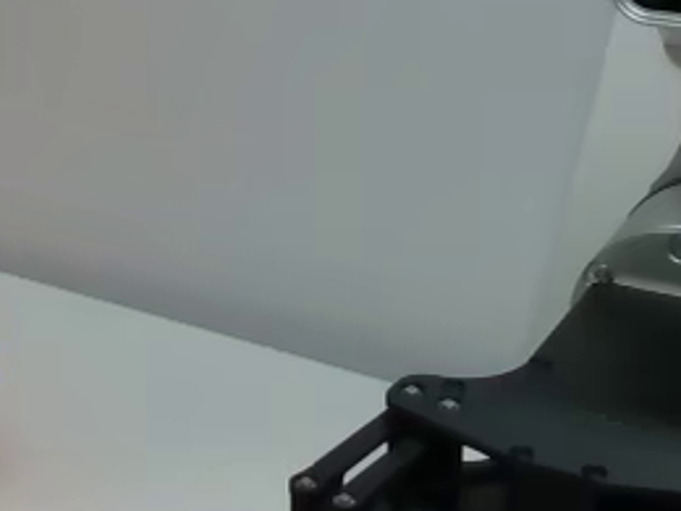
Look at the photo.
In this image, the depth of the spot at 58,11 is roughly 0.821 m.
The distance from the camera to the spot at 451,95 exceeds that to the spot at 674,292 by 0.396 m.
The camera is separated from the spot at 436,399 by 0.388 m.
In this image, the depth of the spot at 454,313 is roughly 0.832 m.
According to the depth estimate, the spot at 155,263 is 0.843 m from the camera.
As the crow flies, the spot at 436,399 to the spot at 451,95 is 0.439 m.
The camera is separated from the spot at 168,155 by 0.831 m.
